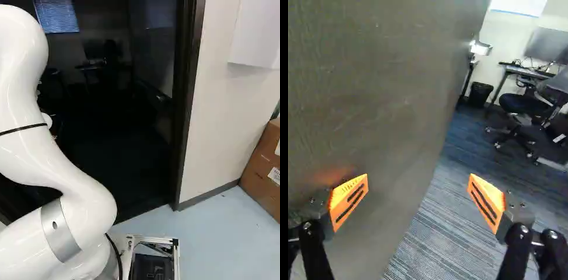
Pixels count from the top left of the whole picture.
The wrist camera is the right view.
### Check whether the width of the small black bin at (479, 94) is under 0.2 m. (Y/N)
N

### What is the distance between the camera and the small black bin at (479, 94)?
I'd estimate 2.52 m.

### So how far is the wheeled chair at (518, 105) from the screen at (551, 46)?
Best guess: 1.26 m.

